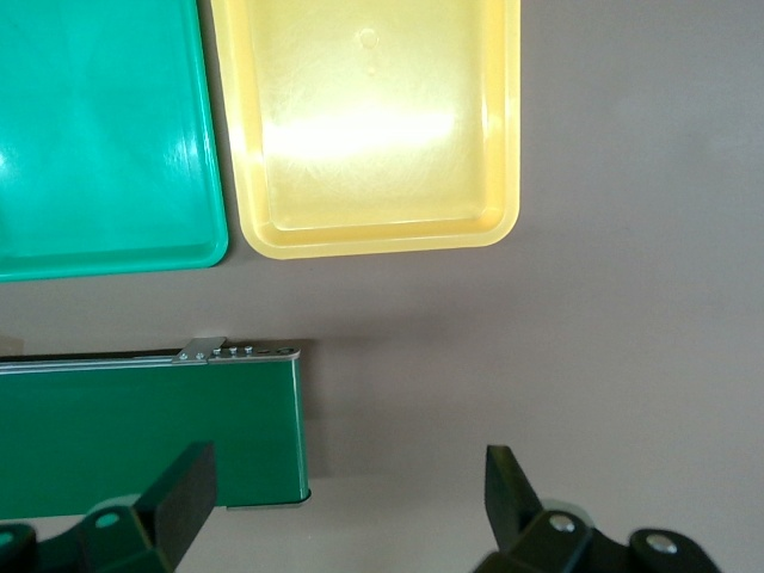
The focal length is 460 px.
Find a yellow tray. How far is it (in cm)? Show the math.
Location: (373, 110)
Opposite edges: (229, 129), (518, 129)
Size in pixels = 518 − 229 = 289 px
Physical size ≈ 26.4 cm
Distance = focal length × physical size ÷ size in pixels = 460 × 26.4 ÷ 289 = 42.0 cm
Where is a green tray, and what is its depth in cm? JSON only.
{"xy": [110, 178], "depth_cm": 44.1}
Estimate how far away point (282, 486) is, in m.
0.45
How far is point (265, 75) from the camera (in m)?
0.43
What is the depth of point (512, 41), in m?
0.41
